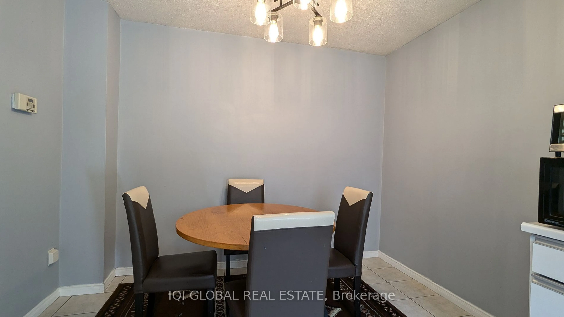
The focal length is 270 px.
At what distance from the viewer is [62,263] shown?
221 centimetres

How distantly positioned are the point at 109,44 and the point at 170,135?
0.93 m

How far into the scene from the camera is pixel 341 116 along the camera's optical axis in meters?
3.22

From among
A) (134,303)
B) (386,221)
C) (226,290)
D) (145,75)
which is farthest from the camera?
(386,221)

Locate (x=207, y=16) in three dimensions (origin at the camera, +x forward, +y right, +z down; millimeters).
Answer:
(2496, -694, -1325)

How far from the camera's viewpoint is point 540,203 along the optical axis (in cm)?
122

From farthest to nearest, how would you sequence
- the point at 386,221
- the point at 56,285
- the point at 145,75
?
the point at 386,221, the point at 145,75, the point at 56,285

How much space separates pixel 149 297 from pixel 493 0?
11.0 ft

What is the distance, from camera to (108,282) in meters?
2.38

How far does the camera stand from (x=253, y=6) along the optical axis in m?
1.69

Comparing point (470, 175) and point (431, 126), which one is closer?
point (470, 175)

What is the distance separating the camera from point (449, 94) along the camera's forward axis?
2.39m

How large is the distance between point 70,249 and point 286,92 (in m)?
2.51

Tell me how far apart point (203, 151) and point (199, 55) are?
1002 millimetres

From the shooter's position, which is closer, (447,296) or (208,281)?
(208,281)

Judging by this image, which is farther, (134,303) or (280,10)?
(280,10)

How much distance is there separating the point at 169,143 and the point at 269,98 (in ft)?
3.83

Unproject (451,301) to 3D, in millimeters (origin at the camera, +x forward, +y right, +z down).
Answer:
(2289, 1451, 1232)

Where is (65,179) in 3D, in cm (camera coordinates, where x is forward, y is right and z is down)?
(221, -179, 18)

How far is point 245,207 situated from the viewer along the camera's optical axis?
224cm

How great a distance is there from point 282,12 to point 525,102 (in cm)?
198

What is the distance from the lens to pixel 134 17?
2.54 metres

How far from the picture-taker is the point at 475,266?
2131 mm
